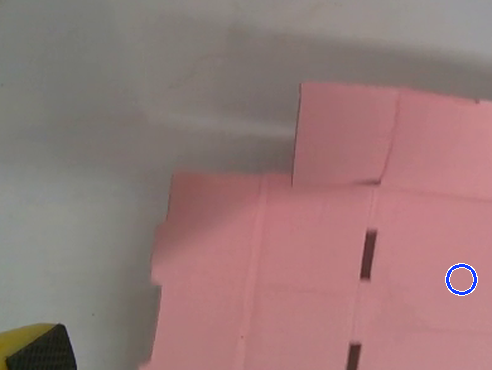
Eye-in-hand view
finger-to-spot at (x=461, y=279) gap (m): 0.13
